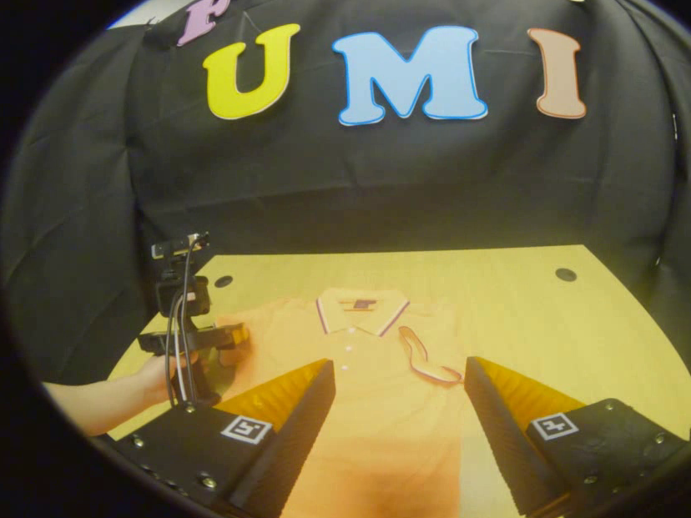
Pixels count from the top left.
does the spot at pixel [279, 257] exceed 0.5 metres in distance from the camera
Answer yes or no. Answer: yes
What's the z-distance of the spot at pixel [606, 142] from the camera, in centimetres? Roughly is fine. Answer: It's roughly 36 centimetres from the lens.
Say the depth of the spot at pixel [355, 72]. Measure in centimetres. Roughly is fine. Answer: The spot at pixel [355, 72] sits about 48 centimetres away.
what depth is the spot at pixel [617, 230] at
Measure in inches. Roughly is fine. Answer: Estimated at 18 inches.
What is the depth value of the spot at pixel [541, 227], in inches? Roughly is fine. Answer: Its depth is about 22 inches.
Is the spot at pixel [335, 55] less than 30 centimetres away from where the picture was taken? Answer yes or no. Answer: no
